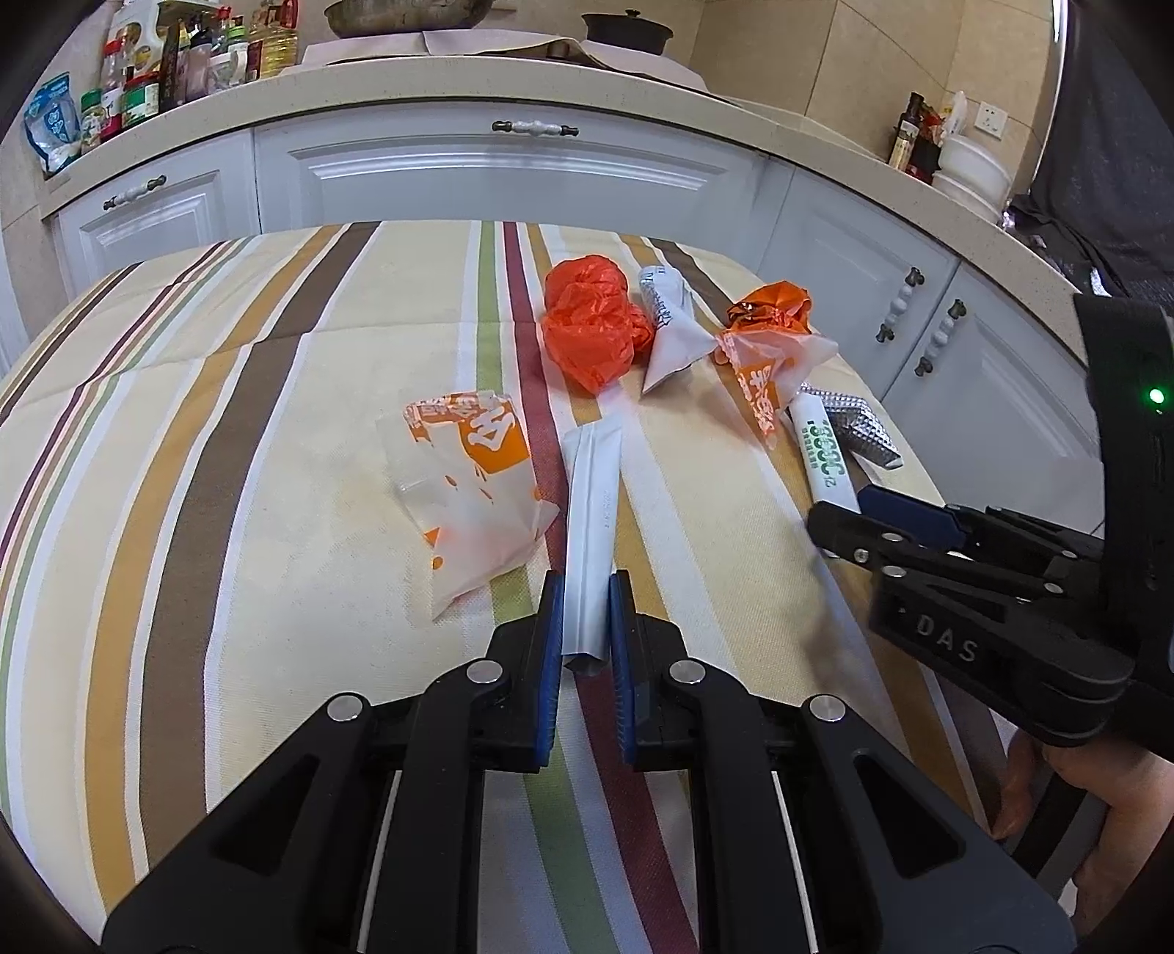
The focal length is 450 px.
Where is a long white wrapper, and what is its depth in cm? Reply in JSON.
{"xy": [593, 445], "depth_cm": 15.7}
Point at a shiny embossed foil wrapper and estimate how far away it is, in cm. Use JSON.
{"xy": [858, 428], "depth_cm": 19.7}
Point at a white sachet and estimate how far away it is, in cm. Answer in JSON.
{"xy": [682, 343], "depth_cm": 20.0}
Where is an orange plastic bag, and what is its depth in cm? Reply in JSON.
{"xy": [593, 332], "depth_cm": 18.2}
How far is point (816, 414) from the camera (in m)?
0.207
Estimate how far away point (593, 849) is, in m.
0.087
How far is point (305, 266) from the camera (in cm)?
26.5
